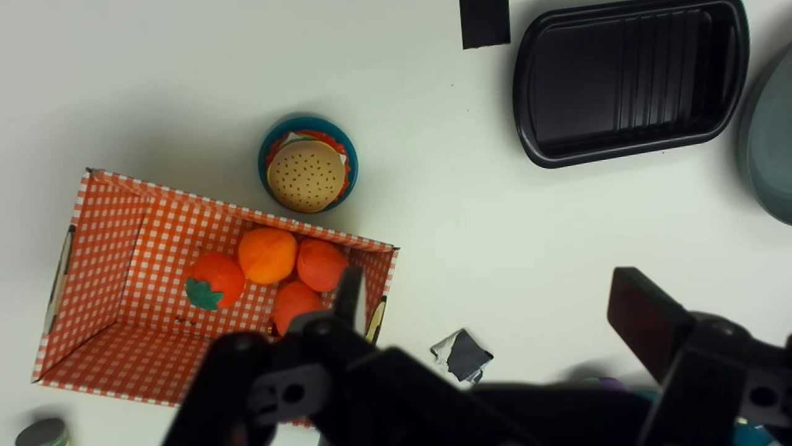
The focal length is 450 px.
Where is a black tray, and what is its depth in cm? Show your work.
Location: (576, 93)
Opposite edges: (512, 95), (749, 61)
Span in pixels = √((749 − 512)² + (95 − 61)²) = 239 px
Actual span ≈ 24.7 cm
Depth = focal length × actual span ÷ span in pixels = 450 × 24.7 ÷ 239 = 46.5 cm
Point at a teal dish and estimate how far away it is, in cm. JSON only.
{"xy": [278, 131], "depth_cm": 44.9}
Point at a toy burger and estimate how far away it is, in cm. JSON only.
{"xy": [307, 176], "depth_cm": 40.3}
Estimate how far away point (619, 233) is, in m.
0.562
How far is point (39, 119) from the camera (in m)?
0.422
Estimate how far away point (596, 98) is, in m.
0.493
